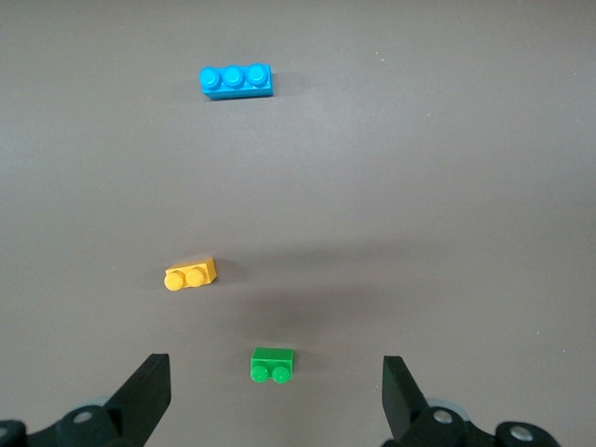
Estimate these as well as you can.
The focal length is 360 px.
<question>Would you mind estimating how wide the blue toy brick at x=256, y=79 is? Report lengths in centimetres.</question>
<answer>About 4.5 cm</answer>
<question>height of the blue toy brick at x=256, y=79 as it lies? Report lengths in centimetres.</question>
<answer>About 4.8 cm</answer>
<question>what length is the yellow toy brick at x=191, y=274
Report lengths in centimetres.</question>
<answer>About 7.4 cm</answer>
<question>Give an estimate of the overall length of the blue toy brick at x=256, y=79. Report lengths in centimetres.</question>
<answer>About 9.6 cm</answer>
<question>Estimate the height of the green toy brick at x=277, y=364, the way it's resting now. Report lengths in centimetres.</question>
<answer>About 5.2 cm</answer>
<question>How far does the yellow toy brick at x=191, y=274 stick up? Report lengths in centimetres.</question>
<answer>About 5.3 cm</answer>
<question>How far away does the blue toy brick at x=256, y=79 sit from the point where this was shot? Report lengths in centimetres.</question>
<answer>About 48.0 cm</answer>
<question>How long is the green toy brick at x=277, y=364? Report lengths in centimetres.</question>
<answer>About 6.3 cm</answer>
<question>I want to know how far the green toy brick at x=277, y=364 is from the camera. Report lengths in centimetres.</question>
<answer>About 54.1 cm</answer>
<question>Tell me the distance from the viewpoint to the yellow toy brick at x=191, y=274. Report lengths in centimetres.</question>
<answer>About 51.5 cm</answer>
